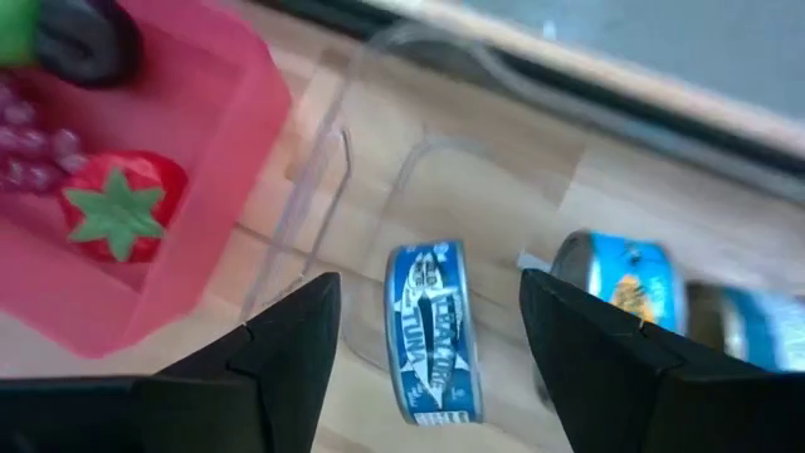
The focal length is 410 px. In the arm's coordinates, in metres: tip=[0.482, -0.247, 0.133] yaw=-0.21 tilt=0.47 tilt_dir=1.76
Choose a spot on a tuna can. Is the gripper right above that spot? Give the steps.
Tuna can: pixel (429, 320)
Going straight down, the gripper lands at: (455, 277)
Offset right in the picture: about -0.010 m
Offset up in the picture: about -0.016 m
Picture right, in the arm's axes = (cos(yaw), sin(yaw)) = (cos(-0.21), sin(-0.21)) = (0.978, -0.208)
Picture up, in the arm's axes = (-sin(yaw), cos(yaw)) = (0.208, 0.978)
Move = offset right * picture right + offset up * picture up = -0.010 * (0.978, -0.208) + (-0.016) * (0.208, 0.978) = (-0.013, -0.014) m
Target = tip + move = (0.482, -0.247) + (-0.013, -0.014) = (0.469, -0.261) m
Distance to move = sqrt((-0.013)^2 + (-0.014)^2) = 0.019 m
Lined up (within 0.02 m)? 0.019 < 0.02, so yes
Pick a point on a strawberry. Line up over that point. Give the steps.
Strawberry: pixel (121, 194)
Going straight down, the gripper lands at: (455, 277)
Offset right in the picture: about -0.171 m
Offset up in the picture: about 0.040 m
Picture right, in the arm's axes = (cos(yaw), sin(yaw)) = (cos(-0.21), sin(-0.21)) = (0.978, -0.208)
Picture up, in the arm's axes = (-sin(yaw), cos(yaw)) = (0.208, 0.978)
Move = offset right * picture right + offset up * picture up = -0.171 * (0.978, -0.208) + 0.040 * (0.208, 0.978) = (-0.159, 0.075) m
Target = tip + move = (0.482, -0.247) + (-0.159, 0.075) = (0.323, -0.172) m
Distance to move = sqrt((-0.159)^2 + 0.075^2) = 0.176 m
Lined up before moving (within 0.02 m)? 0.176 >= 0.02, so no
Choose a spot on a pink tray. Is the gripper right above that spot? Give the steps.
Pink tray: pixel (199, 112)
Going straight down, the gripper lands at: (455, 277)
Offset right in the picture: about -0.168 m
Offset up in the picture: about 0.100 m
Picture right, in the arm's axes = (cos(yaw), sin(yaw)) = (cos(-0.21), sin(-0.21)) = (0.978, -0.208)
Picture up, in the arm's axes = (-sin(yaw), cos(yaw)) = (0.208, 0.978)
Move = offset right * picture right + offset up * picture up = -0.168 * (0.978, -0.208) + 0.100 * (0.208, 0.978) = (-0.144, 0.133) m
Target = tip + move = (0.482, -0.247) + (-0.144, 0.133) = (0.338, -0.114) m
Distance to move = sqrt((-0.144)^2 + 0.133^2) = 0.196 m
Lined up (within 0.02 m)? 0.196 >= 0.02, so no
